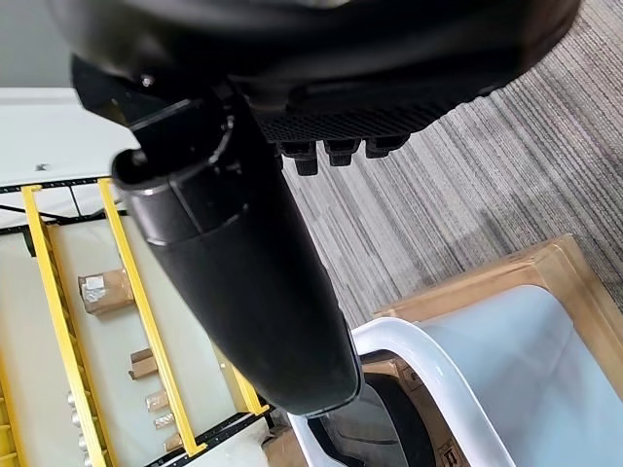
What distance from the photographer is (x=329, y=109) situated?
66 millimetres

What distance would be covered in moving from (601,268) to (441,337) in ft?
1.135

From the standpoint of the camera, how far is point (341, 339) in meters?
0.092

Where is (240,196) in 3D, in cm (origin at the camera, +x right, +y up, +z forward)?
(-1.4, 0.9, 5.8)

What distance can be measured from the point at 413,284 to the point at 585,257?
357 mm

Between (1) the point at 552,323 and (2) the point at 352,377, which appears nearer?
(2) the point at 352,377

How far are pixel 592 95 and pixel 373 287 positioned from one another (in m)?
0.632

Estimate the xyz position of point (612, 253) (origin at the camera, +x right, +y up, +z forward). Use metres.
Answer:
(0.468, -0.020, 0.446)

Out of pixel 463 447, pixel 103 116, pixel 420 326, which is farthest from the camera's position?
pixel 420 326

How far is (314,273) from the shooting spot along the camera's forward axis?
7.7cm

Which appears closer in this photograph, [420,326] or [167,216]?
[167,216]

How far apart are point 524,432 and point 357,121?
411mm

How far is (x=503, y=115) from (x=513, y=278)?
288mm

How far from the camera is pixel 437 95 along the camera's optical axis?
0.061 metres

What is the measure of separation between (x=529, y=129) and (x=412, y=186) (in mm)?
248

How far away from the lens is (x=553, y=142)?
47.6cm

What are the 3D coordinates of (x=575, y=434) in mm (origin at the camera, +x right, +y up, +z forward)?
(340, -247, 364)

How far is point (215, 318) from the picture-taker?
0.233 ft

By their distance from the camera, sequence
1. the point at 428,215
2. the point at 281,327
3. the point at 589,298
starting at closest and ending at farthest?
1. the point at 281,327
2. the point at 589,298
3. the point at 428,215

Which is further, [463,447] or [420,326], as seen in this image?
[420,326]

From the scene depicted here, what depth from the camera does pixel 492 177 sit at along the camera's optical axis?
0.561 metres

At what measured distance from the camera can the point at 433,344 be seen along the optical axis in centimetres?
31.2

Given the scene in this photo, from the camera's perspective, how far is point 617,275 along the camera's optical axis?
448 millimetres
